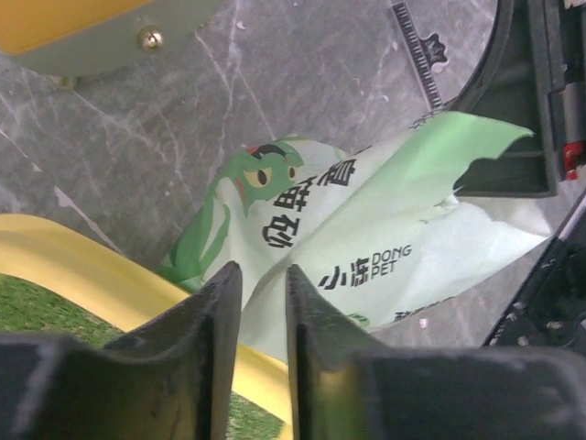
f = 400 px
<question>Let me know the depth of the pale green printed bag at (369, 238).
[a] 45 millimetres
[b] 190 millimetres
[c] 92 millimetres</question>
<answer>b</answer>
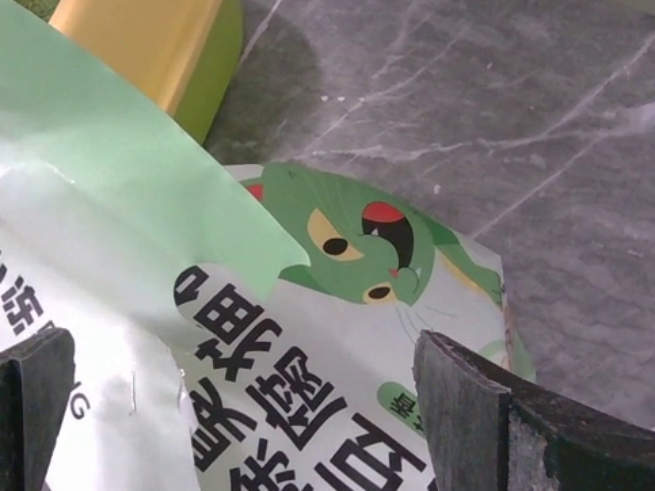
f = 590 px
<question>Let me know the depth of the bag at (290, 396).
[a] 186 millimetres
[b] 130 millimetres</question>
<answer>a</answer>
